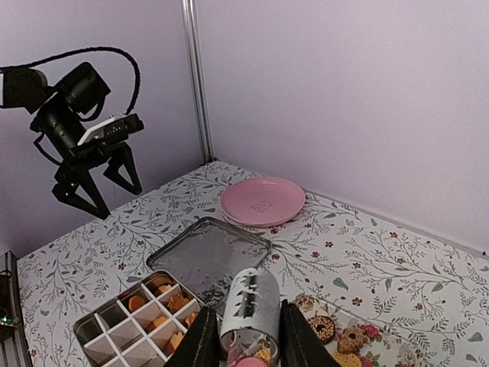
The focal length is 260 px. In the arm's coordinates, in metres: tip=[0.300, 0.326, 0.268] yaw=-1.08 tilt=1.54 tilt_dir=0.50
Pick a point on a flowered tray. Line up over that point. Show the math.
Flowered tray: at (386, 349)
Where the gripper would land: (248, 315)
Error right in the picture ≈ 0.165 m
Error up in the picture ≈ 0.075 m, ignoring height (the point only appears below the landing spot because of the viewpoint)
Picture right, in the arm's axes = (cos(yaw), sin(yaw)) = (cos(-1.08), sin(-1.08)) = (0.471, -0.882)
Picture up, in the arm's axes = (-sin(yaw), cos(yaw)) = (0.882, 0.471)
Move = error right × picture right + error up × picture up = 0.165 × (0.471, -0.882) + 0.075 × (0.882, 0.471) = (0.144, -0.110) m
New position = tip + move = (0.300, 0.326) + (0.144, -0.110) = (0.444, 0.216) m
Length of the move = √(0.144² + (-0.110)²) = 0.181 m
Already lined up (within 0.02 m)? 0.181 ≥ 0.02, so no
